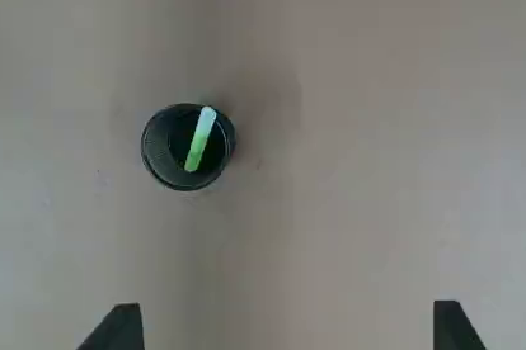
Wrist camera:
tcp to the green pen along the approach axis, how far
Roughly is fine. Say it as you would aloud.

Thirty-five centimetres.

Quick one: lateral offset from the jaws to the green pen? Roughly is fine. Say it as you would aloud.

Left by eleven centimetres.

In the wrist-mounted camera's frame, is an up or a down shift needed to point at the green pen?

Up.

